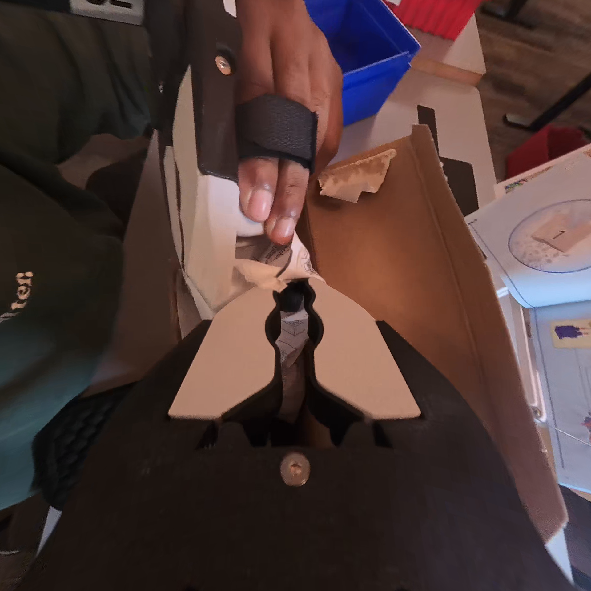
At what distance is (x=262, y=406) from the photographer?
2.75 inches

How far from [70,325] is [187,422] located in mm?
341

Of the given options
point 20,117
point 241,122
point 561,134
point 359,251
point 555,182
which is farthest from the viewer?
point 561,134

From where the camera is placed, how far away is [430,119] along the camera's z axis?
0.608 meters

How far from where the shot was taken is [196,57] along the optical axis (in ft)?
0.275

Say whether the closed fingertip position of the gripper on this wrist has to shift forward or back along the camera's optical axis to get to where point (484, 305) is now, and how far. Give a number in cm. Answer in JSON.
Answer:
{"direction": "back", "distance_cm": 2.0}

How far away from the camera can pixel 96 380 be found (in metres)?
0.340

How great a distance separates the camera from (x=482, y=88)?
1928mm

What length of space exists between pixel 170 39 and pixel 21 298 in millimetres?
284

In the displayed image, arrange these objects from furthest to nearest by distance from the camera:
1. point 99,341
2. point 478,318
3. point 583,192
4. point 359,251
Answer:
point 99,341 > point 583,192 > point 359,251 > point 478,318

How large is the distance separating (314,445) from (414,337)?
0.101m

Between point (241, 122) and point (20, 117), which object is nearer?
point (241, 122)

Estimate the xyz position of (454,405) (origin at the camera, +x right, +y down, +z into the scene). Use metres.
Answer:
(0.042, 0.029, 0.066)

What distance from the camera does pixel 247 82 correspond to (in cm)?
10.3

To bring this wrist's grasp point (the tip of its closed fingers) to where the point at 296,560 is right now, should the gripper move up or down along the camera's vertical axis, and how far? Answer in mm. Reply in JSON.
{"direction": "down", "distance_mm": 50}

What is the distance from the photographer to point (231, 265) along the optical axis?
4.15 inches

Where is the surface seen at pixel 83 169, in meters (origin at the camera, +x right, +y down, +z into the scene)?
(-0.422, -0.251, 0.493)

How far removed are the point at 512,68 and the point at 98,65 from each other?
3.204 meters

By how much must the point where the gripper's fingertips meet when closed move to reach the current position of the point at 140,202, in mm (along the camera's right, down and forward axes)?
(-261, -148, 273)

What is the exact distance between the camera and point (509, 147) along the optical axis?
181.1cm

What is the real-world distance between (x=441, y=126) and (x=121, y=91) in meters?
0.670

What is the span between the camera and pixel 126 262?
38.9 cm

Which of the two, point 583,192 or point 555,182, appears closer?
point 583,192

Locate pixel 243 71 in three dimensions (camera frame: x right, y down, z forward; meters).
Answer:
(-0.022, -0.094, 0.104)

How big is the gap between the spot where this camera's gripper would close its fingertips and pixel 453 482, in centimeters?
11.0

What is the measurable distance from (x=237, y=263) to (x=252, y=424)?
0.068 m

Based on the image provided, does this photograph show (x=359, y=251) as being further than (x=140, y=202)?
No
